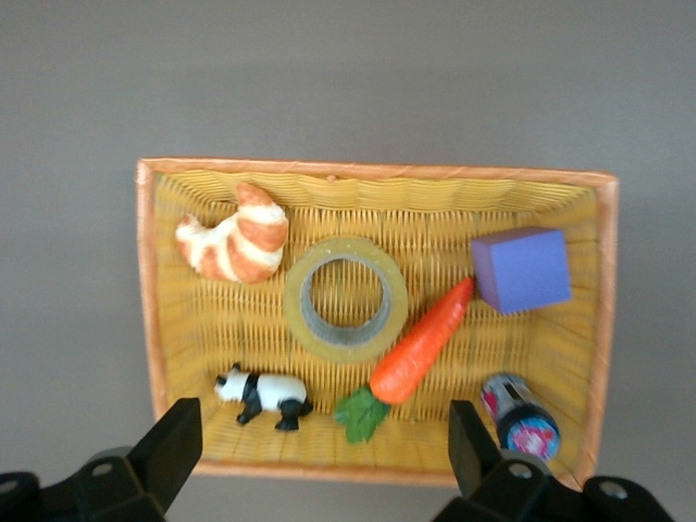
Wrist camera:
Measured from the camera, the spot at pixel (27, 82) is 40 centimetres away.
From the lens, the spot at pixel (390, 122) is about 39 centimetres away.
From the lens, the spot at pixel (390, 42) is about 38 centimetres away.
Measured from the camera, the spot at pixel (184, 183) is 37 centimetres away.
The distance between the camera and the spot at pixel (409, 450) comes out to 40 centimetres.
